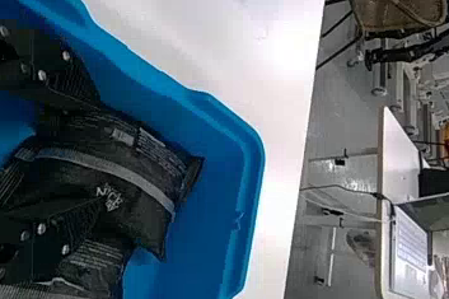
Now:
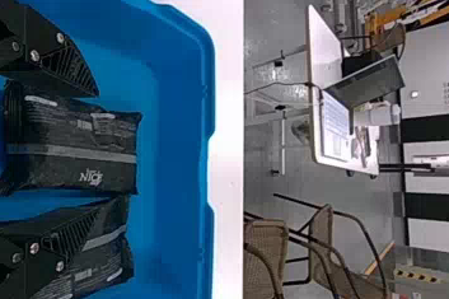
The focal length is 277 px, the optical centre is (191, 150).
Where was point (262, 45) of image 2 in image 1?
[322, 138]
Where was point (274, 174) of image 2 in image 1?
[317, 283]
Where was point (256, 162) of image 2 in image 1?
[298, 265]
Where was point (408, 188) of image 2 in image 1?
out of view
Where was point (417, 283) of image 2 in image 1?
out of view
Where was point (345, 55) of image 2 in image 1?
[424, 166]
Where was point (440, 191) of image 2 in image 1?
out of view
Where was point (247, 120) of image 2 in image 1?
[297, 218]
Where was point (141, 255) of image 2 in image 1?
out of view
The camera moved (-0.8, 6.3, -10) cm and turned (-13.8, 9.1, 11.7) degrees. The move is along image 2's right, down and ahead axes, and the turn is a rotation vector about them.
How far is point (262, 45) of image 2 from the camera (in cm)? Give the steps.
Same point in image 1: (322, 138)
Lens distortion: small
With the camera's turn undone = (322, 138) rotated by (13.8, -9.1, -11.7) degrees = (265, 50)
Parallax in y = 50 - 45 = 5 px, too small to triangulate
Depth ≈ 221.8 cm
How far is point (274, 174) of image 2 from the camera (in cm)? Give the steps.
Same point in image 1: (317, 283)
Lens distortion: small
With the camera's turn undone = (317, 283) rotated by (13.8, -9.1, -11.7) degrees = (275, 183)
Parallax in y = 183 - 174 = 9 px, too small to triangulate
Depth ≈ 221.8 cm
